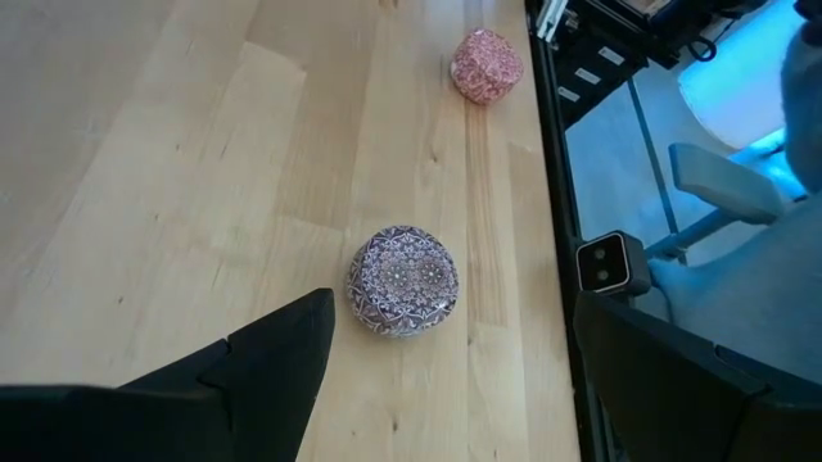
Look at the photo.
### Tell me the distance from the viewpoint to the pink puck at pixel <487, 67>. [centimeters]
Approximately 36.4 centimeters.

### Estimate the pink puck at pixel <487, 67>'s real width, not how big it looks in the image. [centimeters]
Approximately 6.8 centimeters.

